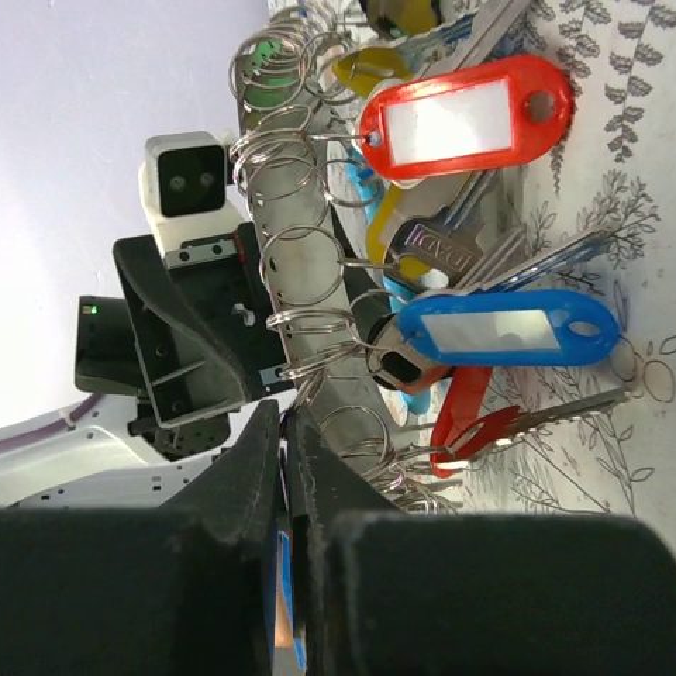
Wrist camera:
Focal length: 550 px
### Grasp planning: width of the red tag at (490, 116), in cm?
roughly 2.2 cm

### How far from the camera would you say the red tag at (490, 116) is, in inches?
roughly 4.8 in

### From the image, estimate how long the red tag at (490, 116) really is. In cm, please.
roughly 5.1 cm

